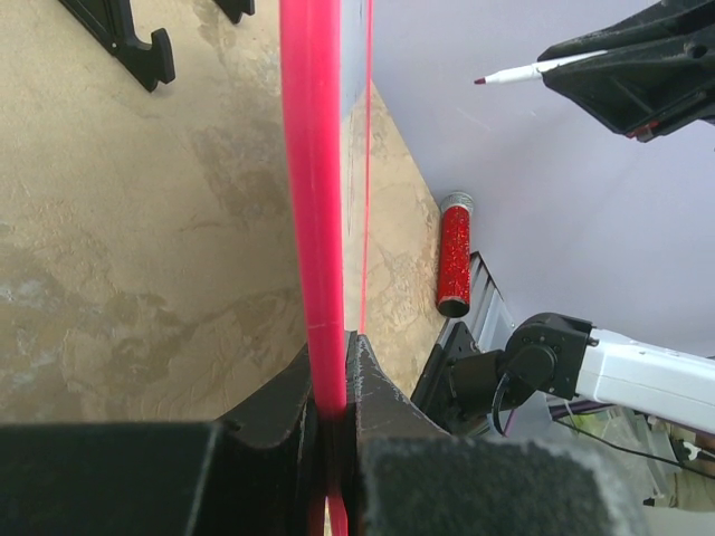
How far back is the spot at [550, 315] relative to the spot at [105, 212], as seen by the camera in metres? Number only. 0.203
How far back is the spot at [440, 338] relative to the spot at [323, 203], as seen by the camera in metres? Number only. 0.452
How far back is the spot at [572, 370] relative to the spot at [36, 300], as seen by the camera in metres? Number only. 0.195
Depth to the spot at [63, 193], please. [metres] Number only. 0.223
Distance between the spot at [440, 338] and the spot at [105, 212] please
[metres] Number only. 0.380
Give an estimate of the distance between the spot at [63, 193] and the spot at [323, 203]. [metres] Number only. 0.221
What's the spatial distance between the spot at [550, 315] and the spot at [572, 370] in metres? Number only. 0.066
